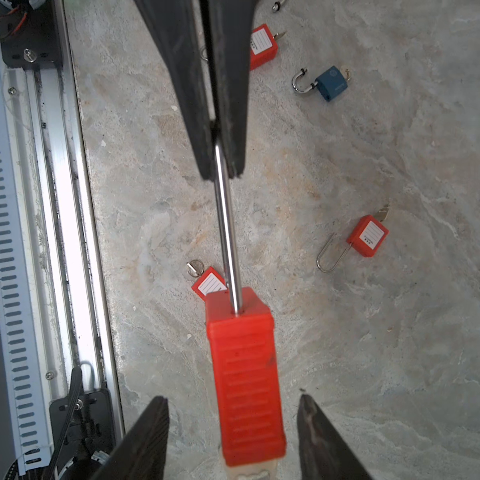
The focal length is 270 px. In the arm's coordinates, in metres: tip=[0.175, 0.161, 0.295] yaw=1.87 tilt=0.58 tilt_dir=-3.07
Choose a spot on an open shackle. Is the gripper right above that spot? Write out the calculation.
Open shackle: pixel (345, 255)
Spot straight below the gripper: (222, 413)
Offset right in the picture: about 0.230 m
Offset up in the picture: about 0.085 m
Picture right, in the arm's axes = (cos(yaw), sin(yaw)) = (cos(1.87), sin(1.87)) = (-0.295, 0.956)
Picture up, in the arm's axes = (-sin(yaw), cos(yaw)) = (-0.956, -0.295)
Move = offset right * picture right + offset up * picture up = 0.230 * (-0.295, 0.956) + 0.085 * (-0.956, -0.295) = (-0.149, 0.195) m
Goal = tip + move = (0.175, 0.161) + (-0.149, 0.195) = (0.026, 0.356) m
Length of the move = sqrt((-0.149)^2 + 0.195^2) = 0.245 m
Lined up (within 0.02 m)? 0.245 >= 0.02, so no
